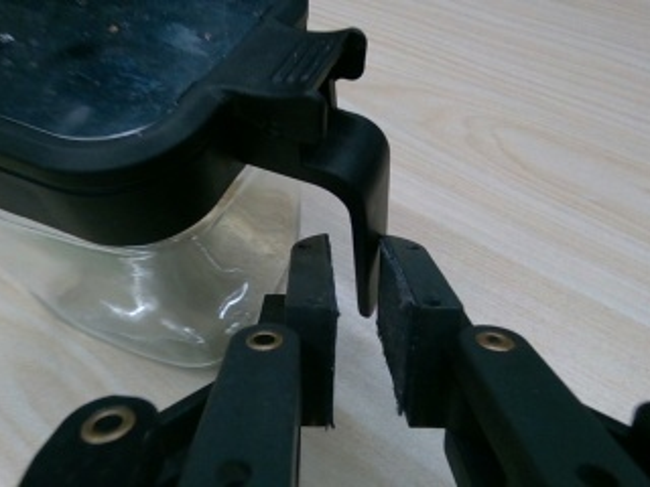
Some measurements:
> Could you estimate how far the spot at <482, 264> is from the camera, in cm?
Roughly 16.3 cm.
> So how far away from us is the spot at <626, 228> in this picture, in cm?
Roughly 17.8 cm.
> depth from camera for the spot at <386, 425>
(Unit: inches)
Roughly 5.0 in.
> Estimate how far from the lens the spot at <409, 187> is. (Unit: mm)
Roughly 185 mm.
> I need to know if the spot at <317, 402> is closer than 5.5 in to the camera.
Yes.
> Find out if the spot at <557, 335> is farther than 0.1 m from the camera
Yes.
